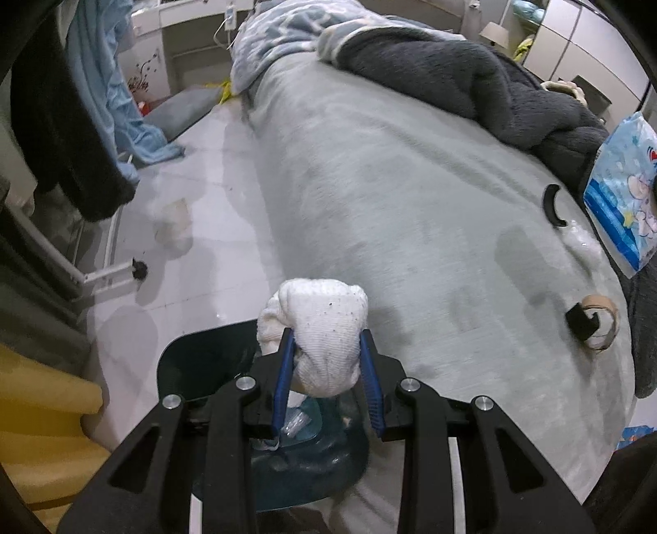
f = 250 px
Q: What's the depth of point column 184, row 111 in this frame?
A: 86.3cm
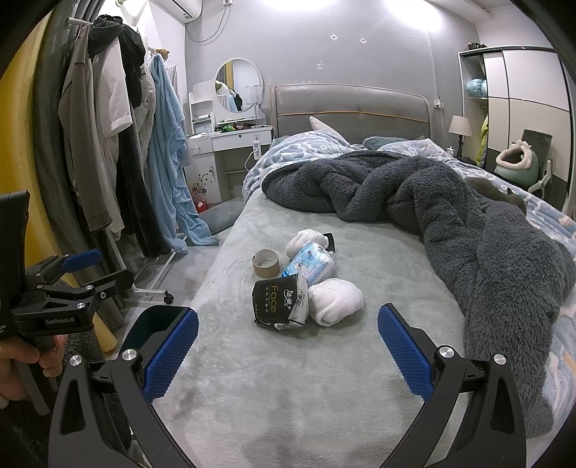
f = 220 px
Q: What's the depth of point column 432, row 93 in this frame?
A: 151.4cm
